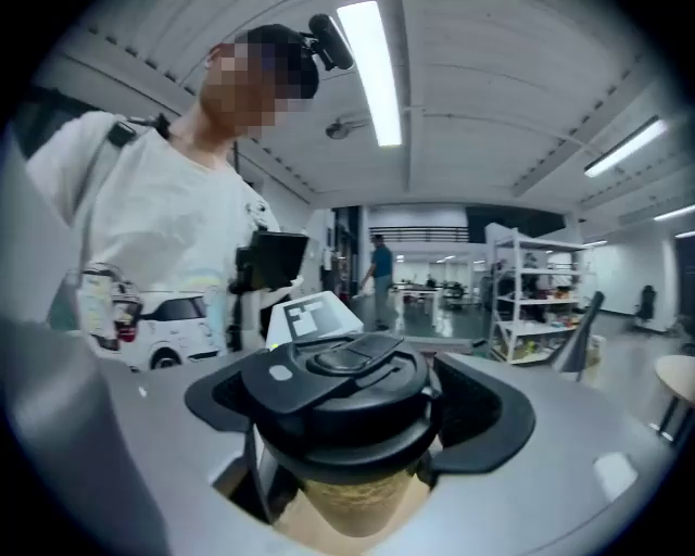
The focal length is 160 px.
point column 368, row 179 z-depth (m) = 2.32
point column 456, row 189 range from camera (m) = 2.15
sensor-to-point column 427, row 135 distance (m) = 1.31
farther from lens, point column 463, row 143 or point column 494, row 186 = point column 494, row 186
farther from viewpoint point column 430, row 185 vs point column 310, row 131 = point column 430, row 185
